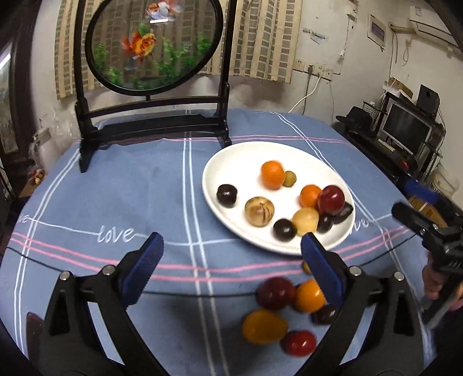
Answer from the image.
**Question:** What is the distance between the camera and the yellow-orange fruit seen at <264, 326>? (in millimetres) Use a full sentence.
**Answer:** Relative to the camera, the yellow-orange fruit seen at <264, 326> sits at a depth of 116 millimeters.

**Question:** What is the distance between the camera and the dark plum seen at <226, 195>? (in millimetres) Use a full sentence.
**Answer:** Relative to the camera, the dark plum seen at <226, 195> sits at a depth of 241 millimeters.

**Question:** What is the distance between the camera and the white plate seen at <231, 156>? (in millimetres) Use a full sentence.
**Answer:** Relative to the camera, the white plate seen at <231, 156> sits at a depth of 328 millimeters.

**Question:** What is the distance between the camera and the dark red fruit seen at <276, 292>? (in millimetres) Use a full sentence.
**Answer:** Relative to the camera, the dark red fruit seen at <276, 292> sits at a depth of 142 millimeters.

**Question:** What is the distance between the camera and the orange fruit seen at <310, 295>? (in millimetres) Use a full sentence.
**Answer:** Relative to the camera, the orange fruit seen at <310, 295> sits at a depth of 140 millimeters.

